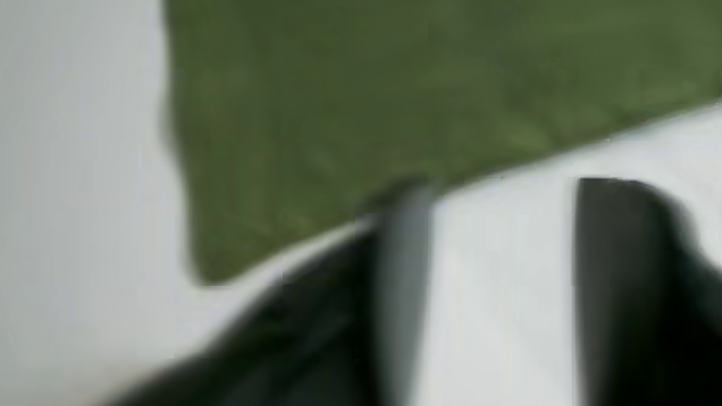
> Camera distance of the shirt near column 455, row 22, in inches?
9.8 inches.
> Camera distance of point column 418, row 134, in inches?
9.3 inches.
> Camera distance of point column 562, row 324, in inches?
7.5 inches.
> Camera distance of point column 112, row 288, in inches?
10.7 inches.
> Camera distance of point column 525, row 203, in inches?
8.3 inches.
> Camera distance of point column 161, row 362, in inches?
9.8 inches.
